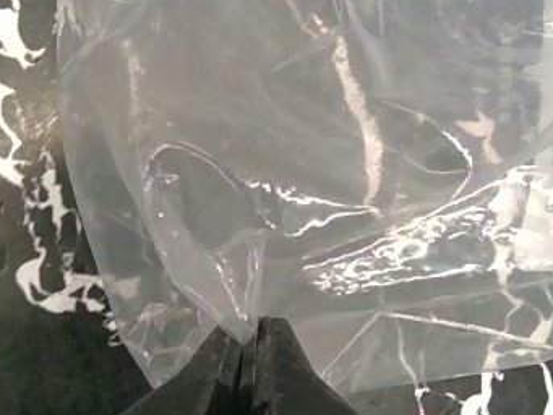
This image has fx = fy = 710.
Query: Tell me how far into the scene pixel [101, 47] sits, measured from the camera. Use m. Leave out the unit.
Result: 0.185
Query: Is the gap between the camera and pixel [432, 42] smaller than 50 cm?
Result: yes
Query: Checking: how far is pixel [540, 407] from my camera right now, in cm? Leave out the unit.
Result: 22.7
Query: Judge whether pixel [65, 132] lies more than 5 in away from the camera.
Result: yes
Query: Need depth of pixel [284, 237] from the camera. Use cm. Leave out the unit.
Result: 19.8
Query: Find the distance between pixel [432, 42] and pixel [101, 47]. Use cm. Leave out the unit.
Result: 9.3
